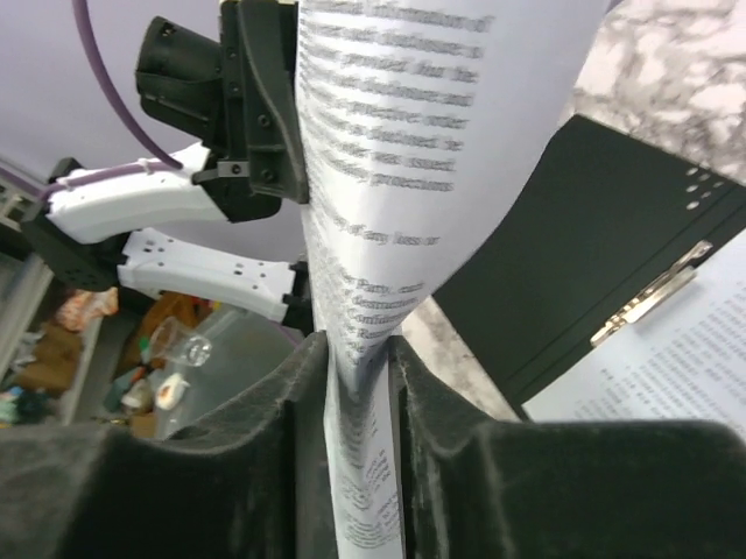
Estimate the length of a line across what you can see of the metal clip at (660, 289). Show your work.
True size ~ 13.7 cm
Endpoints: (595, 346), (711, 247)
Size in the image = sqrt((711 - 595)**2 + (346 - 247)**2) = 153 px
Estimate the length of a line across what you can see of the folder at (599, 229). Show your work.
True size ~ 30.3 cm
Endpoints: (473, 351), (675, 156)
Size in the image = sqrt((675 - 473)**2 + (351 - 156)**2) = 281 px
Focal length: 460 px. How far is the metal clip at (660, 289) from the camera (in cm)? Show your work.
Distance from the camera = focal length * true size / size in the image = 460 * 13.7 / 153 = 41.2 cm
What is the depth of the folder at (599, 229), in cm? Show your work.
Distance from the camera = focal length * true size / size in the image = 460 * 30.3 / 281 = 49.6 cm
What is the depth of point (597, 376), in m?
0.427
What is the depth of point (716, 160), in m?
0.455
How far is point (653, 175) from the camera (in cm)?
49.0
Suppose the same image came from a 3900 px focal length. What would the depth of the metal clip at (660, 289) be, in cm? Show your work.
Distance from the camera = focal length * true size / size in the image = 3900 * 13.7 / 153 = 349.2 cm
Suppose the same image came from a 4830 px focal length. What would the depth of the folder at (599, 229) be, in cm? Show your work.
Distance from the camera = focal length * true size / size in the image = 4830 * 30.3 / 281 = 520.8 cm
